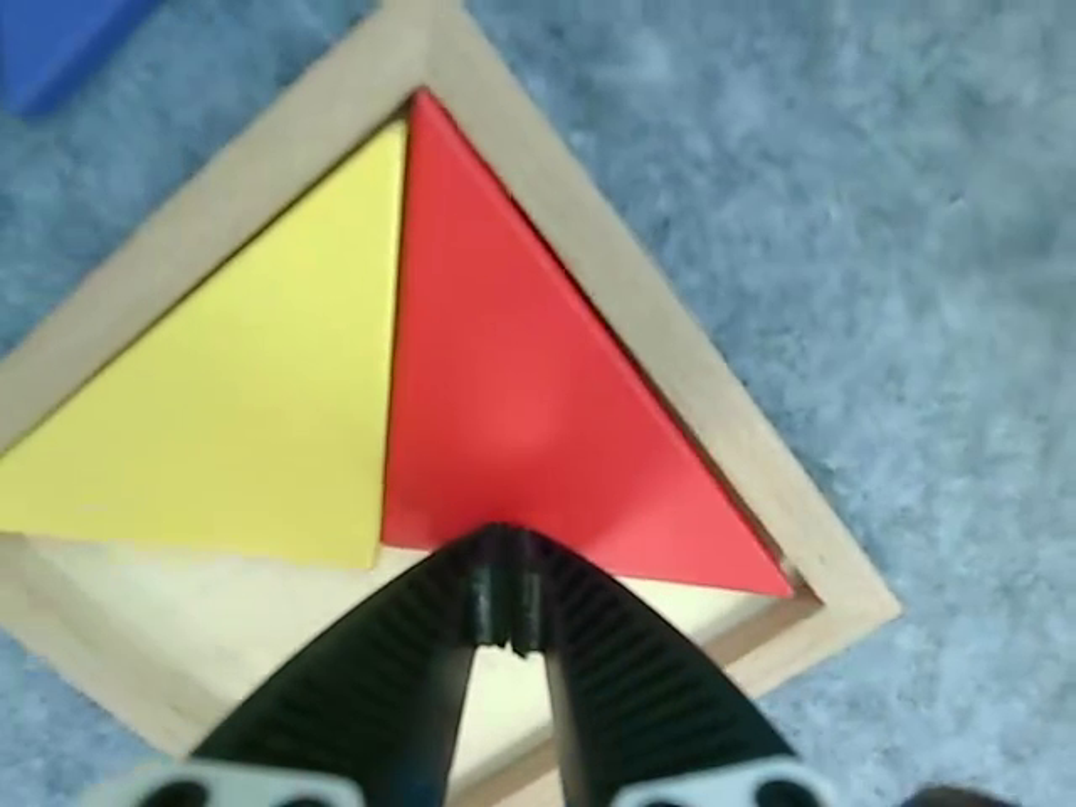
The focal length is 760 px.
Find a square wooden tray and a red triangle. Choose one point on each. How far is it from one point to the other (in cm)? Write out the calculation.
Square wooden tray: pixel (165, 638), depth ~ 13.3 cm
Red triangle: pixel (528, 424), depth ~ 11.2 cm
Gap across the image ~ 7.5 cm
Depth gap = 13.3 - 11.2 = 2.1 cm
Total distance = sqrt(gap across the image**2 + depth gap**2) = sqrt(7.5**2 + 2.1**2) = 7.8 cm
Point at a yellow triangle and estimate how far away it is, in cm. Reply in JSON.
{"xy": [229, 436], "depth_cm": 11.0}
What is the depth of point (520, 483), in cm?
11.6
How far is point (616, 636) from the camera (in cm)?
9.7
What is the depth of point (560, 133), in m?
0.10
